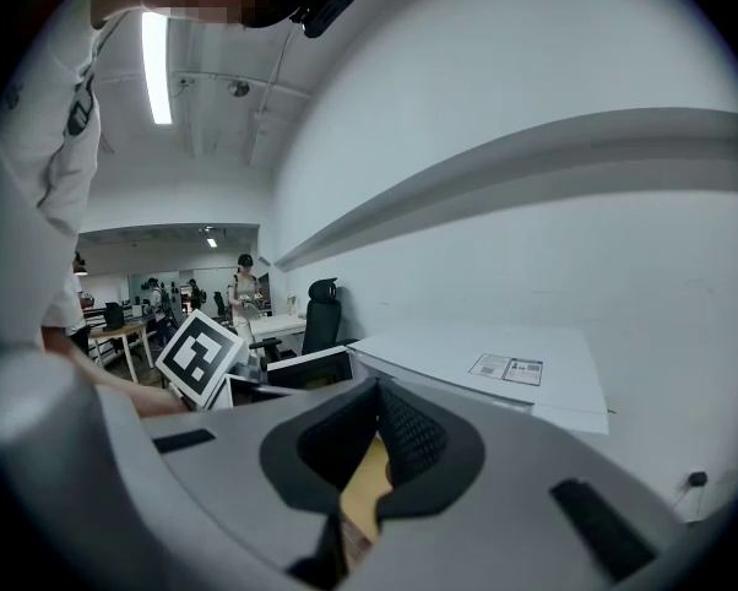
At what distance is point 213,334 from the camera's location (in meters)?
0.13

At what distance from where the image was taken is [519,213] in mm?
456

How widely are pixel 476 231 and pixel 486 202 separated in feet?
0.35

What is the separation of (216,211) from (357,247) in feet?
8.90

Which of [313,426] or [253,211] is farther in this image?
[253,211]

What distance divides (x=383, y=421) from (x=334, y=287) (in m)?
1.21

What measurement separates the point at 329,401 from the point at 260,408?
31 millimetres

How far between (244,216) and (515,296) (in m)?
3.39

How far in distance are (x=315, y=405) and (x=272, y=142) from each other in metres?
3.28

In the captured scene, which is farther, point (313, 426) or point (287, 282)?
point (287, 282)

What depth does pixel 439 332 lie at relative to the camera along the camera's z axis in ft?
1.35

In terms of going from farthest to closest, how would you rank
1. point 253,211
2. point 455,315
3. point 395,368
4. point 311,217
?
1. point 253,211
2. point 311,217
3. point 455,315
4. point 395,368

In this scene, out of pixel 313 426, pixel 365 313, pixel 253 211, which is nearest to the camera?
pixel 313 426

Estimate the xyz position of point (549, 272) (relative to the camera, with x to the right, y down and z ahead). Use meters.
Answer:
(0.537, -0.063, 0.410)

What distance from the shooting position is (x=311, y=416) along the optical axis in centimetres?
6.7

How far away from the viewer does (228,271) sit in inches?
182.44

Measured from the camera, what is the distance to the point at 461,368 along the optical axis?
24.2 cm

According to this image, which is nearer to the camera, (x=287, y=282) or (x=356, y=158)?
(x=356, y=158)

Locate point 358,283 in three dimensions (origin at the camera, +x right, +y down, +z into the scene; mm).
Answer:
(-67, -74, 1183)

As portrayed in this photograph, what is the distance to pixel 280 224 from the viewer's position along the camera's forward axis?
2.21 m

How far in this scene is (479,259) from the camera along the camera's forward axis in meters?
0.58

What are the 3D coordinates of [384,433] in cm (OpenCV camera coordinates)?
(0.8, 8.0, 9.3)

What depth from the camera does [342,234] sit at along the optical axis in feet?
4.21
